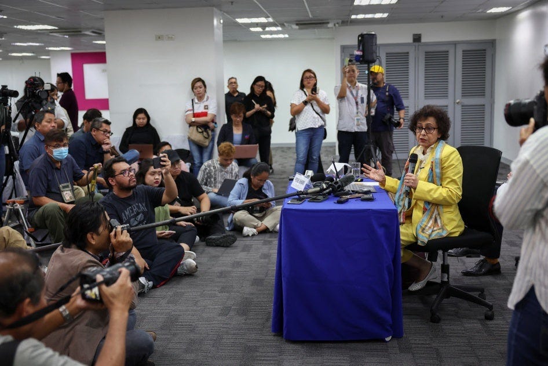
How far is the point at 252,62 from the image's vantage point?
1399 cm

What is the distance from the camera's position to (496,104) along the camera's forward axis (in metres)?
10.6

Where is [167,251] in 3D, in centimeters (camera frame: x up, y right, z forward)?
(-51, -79, 420)

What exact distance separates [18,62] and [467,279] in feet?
56.8

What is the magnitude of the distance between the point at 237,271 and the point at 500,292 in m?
1.91

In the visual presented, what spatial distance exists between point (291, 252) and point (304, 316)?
359 millimetres

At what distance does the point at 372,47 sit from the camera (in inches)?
229

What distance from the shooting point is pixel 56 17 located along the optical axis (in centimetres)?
913

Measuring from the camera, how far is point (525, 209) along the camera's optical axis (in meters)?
1.51

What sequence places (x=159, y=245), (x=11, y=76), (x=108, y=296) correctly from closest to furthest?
(x=108, y=296) < (x=159, y=245) < (x=11, y=76)

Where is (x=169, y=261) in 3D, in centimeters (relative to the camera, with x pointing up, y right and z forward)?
(-57, -76, 413)

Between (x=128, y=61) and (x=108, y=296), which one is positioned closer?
(x=108, y=296)

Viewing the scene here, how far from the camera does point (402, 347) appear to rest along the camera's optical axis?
296 cm

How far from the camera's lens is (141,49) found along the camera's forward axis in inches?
330

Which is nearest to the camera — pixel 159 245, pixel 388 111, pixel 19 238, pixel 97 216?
pixel 97 216

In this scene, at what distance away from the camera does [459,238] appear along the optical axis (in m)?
3.20

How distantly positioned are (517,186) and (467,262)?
10.3ft

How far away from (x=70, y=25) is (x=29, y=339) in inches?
392

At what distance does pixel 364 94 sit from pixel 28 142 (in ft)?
13.0

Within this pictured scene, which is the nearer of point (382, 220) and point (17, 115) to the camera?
point (382, 220)

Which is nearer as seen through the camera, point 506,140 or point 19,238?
point 19,238

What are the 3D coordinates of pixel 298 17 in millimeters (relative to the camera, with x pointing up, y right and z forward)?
(2797, 406, 9586)

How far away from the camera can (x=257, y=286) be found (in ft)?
13.3
